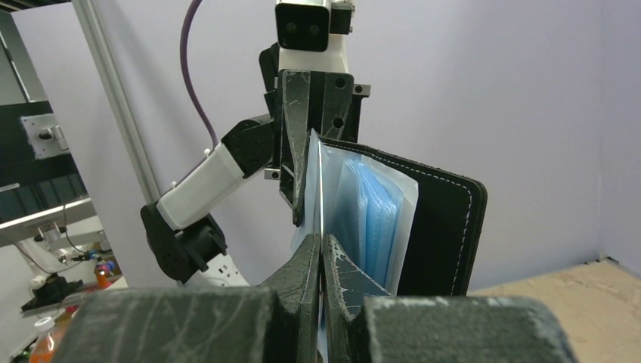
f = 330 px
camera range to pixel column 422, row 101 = 727 mm
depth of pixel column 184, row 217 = 471 mm
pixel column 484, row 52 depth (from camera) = 707 mm
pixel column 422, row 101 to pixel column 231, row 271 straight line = 528 mm
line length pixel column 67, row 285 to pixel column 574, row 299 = 1783 mm
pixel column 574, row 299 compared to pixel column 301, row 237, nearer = pixel column 301, row 237
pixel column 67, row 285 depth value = 1381 mm
